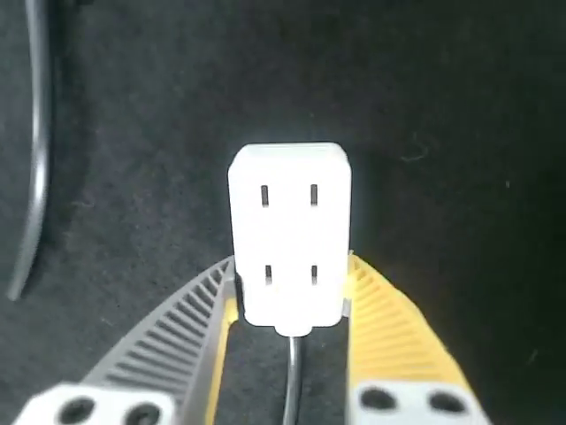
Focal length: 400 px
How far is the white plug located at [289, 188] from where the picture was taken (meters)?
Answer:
0.096 meters.
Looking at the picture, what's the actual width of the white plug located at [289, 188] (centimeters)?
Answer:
2.9 centimeters.
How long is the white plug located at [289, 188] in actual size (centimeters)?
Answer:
5.3 centimeters.
